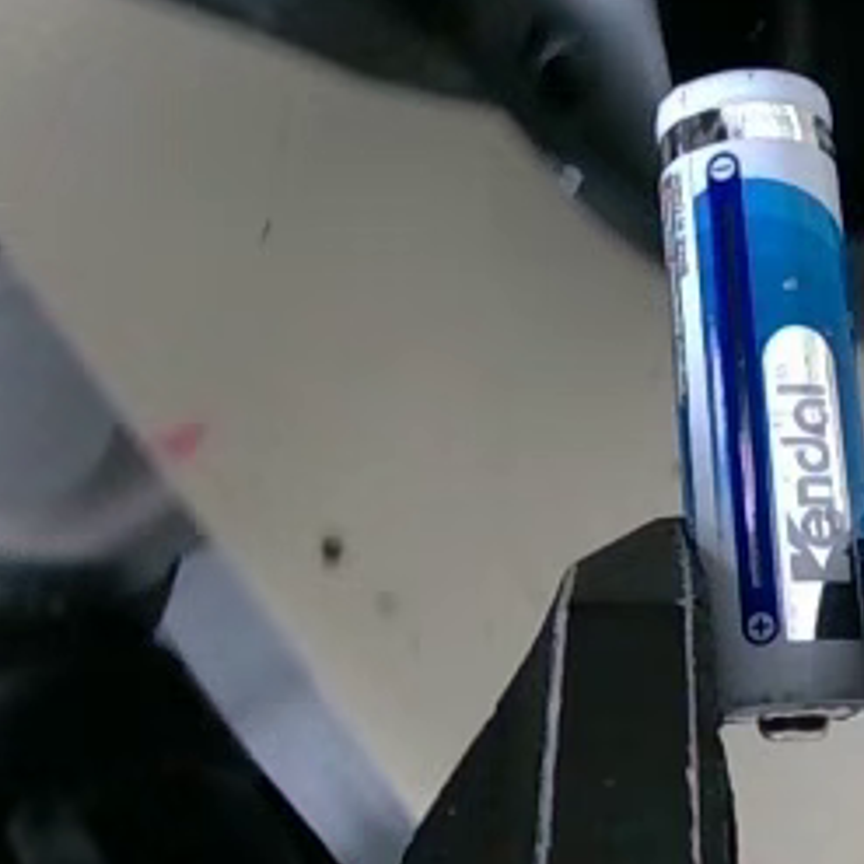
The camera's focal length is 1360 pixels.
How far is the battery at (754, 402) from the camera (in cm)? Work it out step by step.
Physical span ≈ 1.4 cm
Edge pixels: (675, 411), (860, 392)
Span in the image = √((860 − 675)² + (411 − 392)²) = 186 px
Depth = focal length × physical span ÷ span in the image = 1360 × 1.4 ÷ 186 = 10.2 cm
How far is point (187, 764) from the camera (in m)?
0.323
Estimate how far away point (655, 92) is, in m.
0.118
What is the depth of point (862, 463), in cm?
10.0
